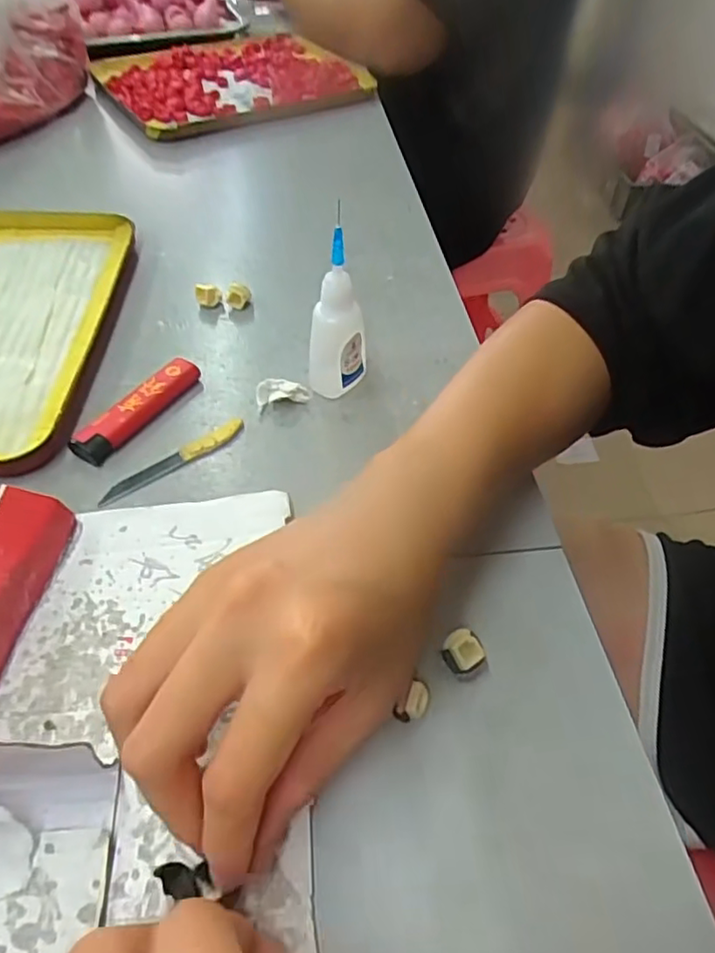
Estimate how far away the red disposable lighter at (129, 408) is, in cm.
32.8
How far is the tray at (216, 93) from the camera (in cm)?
67.2
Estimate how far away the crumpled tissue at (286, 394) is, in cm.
33.8
